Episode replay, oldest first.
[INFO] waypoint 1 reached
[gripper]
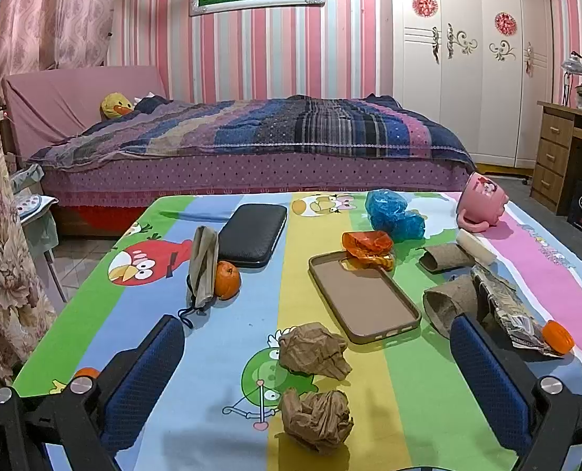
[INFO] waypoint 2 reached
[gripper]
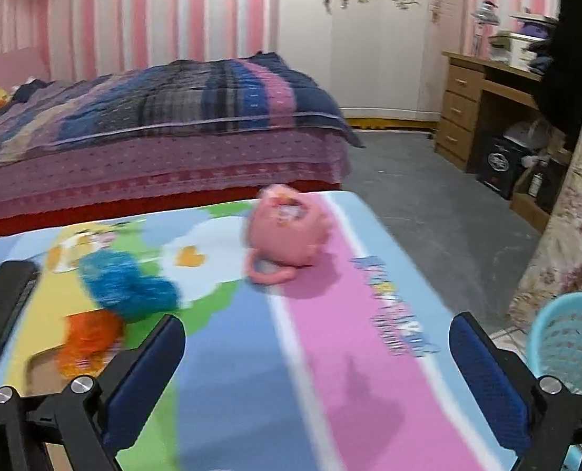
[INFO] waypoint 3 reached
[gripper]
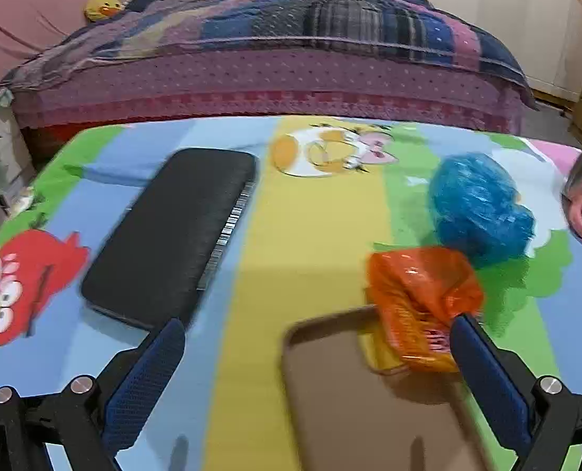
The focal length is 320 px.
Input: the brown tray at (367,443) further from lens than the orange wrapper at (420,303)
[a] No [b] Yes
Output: a
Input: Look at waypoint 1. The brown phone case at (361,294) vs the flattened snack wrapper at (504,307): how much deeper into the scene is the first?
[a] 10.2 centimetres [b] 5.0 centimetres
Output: a
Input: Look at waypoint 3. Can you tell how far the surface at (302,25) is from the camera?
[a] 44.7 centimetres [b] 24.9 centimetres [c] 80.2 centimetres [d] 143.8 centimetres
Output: c
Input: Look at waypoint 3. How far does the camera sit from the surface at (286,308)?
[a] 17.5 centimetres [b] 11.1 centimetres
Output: a
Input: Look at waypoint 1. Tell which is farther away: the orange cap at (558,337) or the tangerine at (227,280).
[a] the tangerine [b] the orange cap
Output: a
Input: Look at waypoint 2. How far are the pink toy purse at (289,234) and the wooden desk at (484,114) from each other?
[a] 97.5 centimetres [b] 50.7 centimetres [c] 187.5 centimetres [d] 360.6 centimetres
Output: c
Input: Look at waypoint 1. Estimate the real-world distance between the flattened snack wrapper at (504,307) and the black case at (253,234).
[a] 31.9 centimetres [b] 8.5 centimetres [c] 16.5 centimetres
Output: a
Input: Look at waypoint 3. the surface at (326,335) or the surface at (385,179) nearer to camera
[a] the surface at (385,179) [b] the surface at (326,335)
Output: b
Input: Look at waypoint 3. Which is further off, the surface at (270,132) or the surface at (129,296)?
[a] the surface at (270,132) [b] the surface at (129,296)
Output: a
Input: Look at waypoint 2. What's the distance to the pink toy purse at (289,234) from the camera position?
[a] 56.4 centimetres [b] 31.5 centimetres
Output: b
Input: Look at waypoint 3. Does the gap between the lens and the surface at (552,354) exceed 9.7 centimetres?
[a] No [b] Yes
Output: b
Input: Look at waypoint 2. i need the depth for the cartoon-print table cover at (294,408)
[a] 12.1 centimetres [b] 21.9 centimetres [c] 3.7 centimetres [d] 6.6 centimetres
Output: b
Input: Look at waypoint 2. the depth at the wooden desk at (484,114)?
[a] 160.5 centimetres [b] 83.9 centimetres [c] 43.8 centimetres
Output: a
